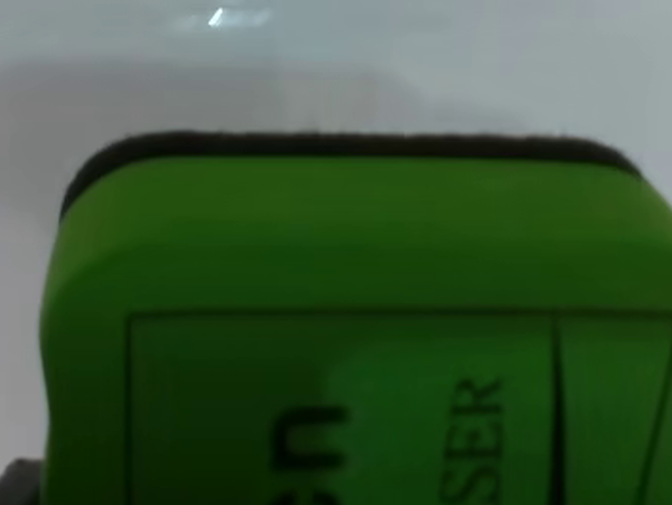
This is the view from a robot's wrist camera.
What depth would a depth sensor at the camera report for the spot at [2, 325]? Answer in a sentence.
From where the picture was taken, the spot at [2, 325] is about 25.4 centimeters away.
What depth would a depth sensor at the camera report for the spot at [382, 384]? Answer in a sentence.
From where the picture was taken, the spot at [382, 384] is about 9.1 centimeters away.
What depth would a depth sensor at the camera report for the spot at [150, 502]? Answer in a sentence.
From where the picture was taken, the spot at [150, 502] is about 9.3 centimeters away.
What depth would a depth sensor at the camera report for the spot at [35, 46]? Answer in a sentence.
From where the picture was taken, the spot at [35, 46] is about 23.8 centimeters away.
What depth would a depth sensor at the camera report for the spot at [12, 84]? Answer in a sentence.
From where the picture was taken, the spot at [12, 84] is about 23.9 centimeters away.
What depth would a depth sensor at the camera report for the spot at [143, 90]? Answer in a sentence.
From where the picture was taken, the spot at [143, 90] is about 24.4 centimeters away.
Depth to the spot at [8, 19], please. Answer in a sentence.
The camera depth at the spot at [8, 19] is 23.5 centimeters.
How far would I have to move to get from the spot at [382, 384] to the spot at [2, 325] in a straight line? Answer in a sentence.
Going straight from the spot at [382, 384] to the spot at [2, 325] covers 18.1 centimeters.
